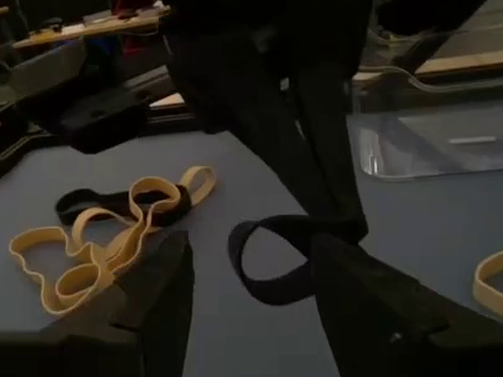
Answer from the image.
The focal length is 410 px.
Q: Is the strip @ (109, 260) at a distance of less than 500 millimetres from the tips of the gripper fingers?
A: yes
